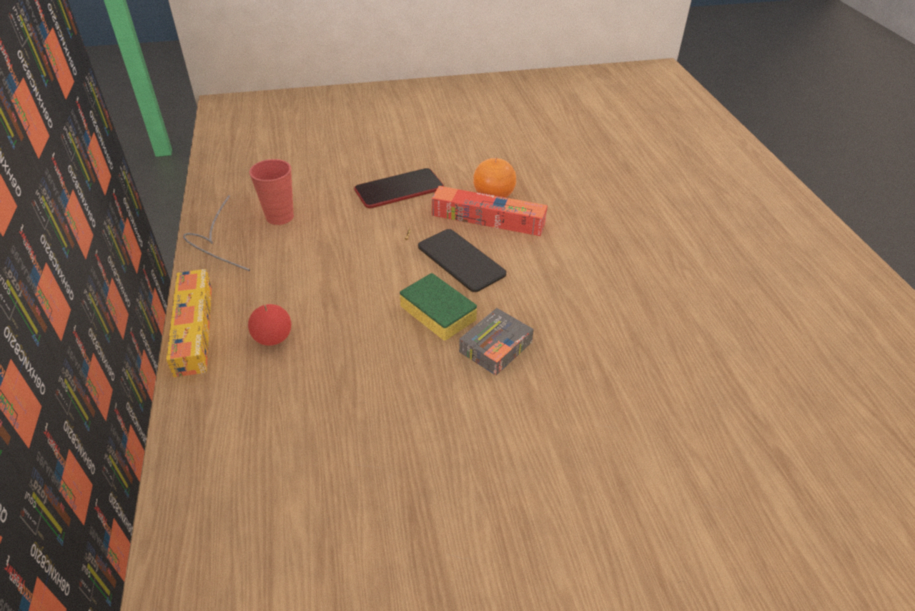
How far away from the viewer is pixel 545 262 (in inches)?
44.40

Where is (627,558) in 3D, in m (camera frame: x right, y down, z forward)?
(0.189, 0.280, 0.753)

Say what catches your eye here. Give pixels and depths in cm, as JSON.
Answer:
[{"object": "box", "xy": [495, 340], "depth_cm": 95.4}]

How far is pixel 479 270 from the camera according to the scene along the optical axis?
1.10 metres

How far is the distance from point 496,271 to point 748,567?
1.813ft

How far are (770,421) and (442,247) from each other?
1.841ft

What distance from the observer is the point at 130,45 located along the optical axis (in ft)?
8.51

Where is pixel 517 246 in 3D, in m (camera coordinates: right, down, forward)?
(0.103, -0.100, 1.158)

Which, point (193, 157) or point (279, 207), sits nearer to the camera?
point (279, 207)

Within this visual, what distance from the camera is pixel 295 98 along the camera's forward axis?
5.067ft

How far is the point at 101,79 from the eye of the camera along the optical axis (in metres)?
3.46

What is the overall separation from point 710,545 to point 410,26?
1.25m

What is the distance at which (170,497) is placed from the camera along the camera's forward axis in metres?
0.80

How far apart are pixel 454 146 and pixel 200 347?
697 mm

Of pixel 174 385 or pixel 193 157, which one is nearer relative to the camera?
pixel 174 385

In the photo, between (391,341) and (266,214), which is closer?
(391,341)

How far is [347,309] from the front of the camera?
103.9cm

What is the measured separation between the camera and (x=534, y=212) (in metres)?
1.17
